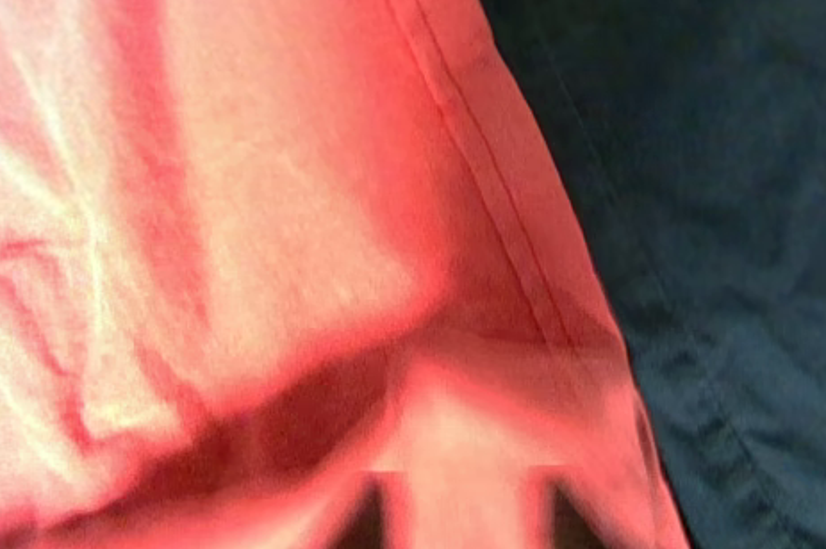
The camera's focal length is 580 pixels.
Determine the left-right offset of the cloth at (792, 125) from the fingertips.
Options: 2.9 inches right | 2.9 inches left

2.9 inches right

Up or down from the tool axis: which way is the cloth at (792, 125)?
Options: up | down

up

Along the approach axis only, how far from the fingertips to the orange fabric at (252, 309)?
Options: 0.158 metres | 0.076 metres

0.076 metres

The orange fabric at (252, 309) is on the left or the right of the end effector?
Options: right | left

left

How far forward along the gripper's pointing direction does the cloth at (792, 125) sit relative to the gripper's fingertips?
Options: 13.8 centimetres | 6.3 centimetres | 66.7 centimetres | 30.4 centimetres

6.3 centimetres

